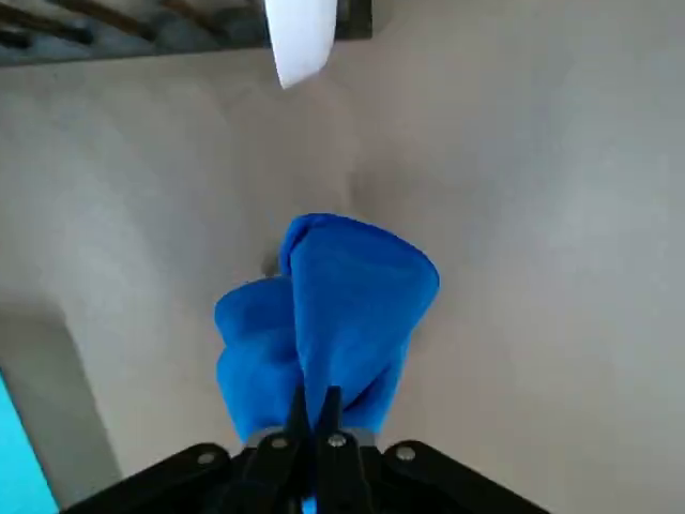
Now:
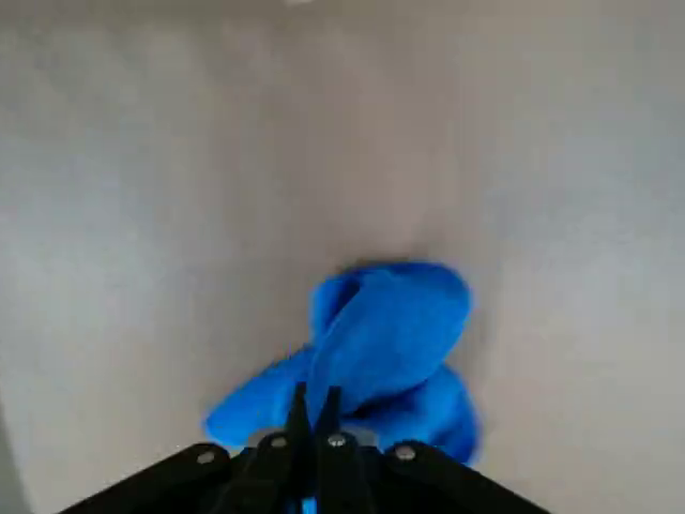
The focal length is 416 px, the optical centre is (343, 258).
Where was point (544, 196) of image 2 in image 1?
[472, 171]
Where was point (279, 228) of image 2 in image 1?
[290, 210]
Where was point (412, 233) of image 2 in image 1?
[384, 205]
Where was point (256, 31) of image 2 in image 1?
[263, 75]
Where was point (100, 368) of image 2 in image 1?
[166, 327]
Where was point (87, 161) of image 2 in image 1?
[148, 175]
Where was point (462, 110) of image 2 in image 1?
[410, 118]
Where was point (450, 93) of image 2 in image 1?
[400, 107]
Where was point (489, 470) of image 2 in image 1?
[457, 372]
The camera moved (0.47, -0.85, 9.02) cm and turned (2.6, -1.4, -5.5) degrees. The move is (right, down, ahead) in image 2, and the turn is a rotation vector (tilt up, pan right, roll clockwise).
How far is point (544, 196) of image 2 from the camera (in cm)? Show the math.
In image 1: (472, 171)
Lens distortion: small
With the camera's turn undone = (472, 171) rotated by (-2.6, 1.4, 5.5) degrees = (489, 203)
Disparity in x = 489 - 544 = -55 px
Pixels from centre = 489 - 343 = 146 px
Depth = (focal length * move right - pixels from centre * move ahead) / disparity = (416 * 0.47 - 146 * 9.02) / (-55) = (195.52 - 1316.92) / (-55) = -1121.4 / (-55) = 20.4 cm
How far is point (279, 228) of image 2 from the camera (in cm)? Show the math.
In image 1: (290, 210)
Lens distortion: small
With the camera's turn undone = (290, 210) rotated by (-2.6, 1.4, 5.5) degrees = (304, 225)
Disparity in x = 304 - 279 = 25 px
Pixels from centre = 304 - 343 = -39 px
Depth = (focal length * move right - pixels from centre * move ahead) / disparity = (416 * 0.47 - (-39) * 9.02) / 25 = (195.52 - (-351.78)) / 25 = 547.3 / 25 = 21.9 cm
